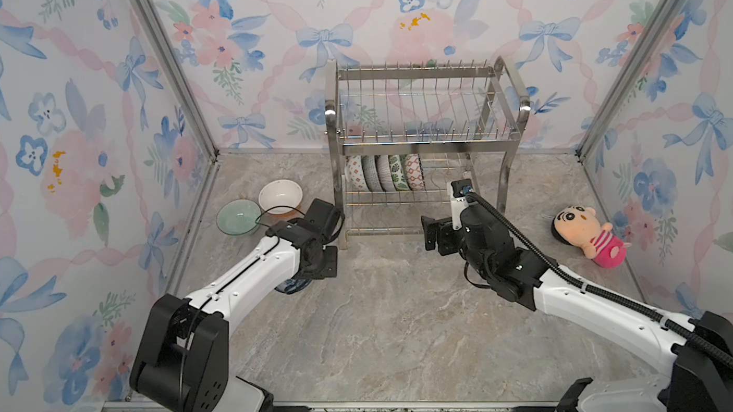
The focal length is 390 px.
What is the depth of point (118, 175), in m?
0.821
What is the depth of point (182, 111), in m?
1.100
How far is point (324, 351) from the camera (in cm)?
84.8
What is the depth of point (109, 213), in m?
0.783
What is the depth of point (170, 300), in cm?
46.4
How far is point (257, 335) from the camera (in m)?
0.871
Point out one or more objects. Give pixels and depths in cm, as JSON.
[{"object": "pale green bowl", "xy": [236, 215], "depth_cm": 102.8}, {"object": "blue mesh pattern bowl", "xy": [414, 172], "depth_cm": 102.4}, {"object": "pink purple glass bowl", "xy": [386, 177], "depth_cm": 102.3}]
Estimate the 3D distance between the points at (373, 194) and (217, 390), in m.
0.682
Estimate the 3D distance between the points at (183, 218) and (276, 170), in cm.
29.9
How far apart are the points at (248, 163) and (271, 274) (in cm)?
72.5
